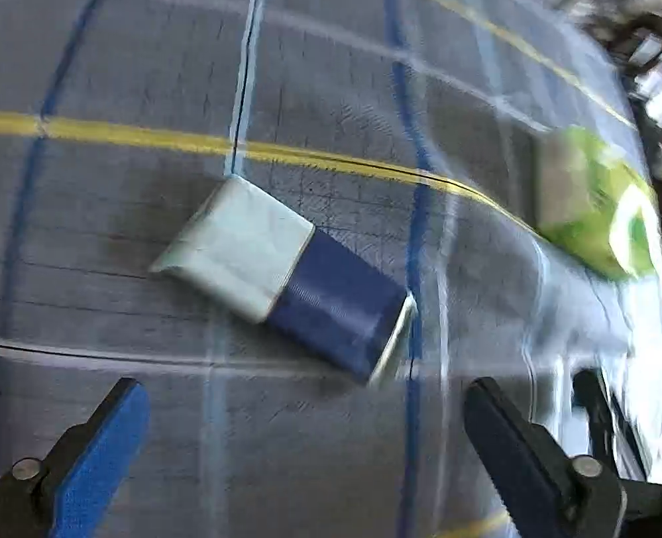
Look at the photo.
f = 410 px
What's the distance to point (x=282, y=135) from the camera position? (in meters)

0.21 m.

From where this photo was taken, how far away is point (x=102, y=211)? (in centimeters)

17 cm.

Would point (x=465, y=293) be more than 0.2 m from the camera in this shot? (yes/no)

Yes.

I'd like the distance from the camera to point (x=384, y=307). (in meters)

0.20 m.

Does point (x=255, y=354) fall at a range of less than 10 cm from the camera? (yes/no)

No.

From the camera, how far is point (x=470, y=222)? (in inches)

9 in.

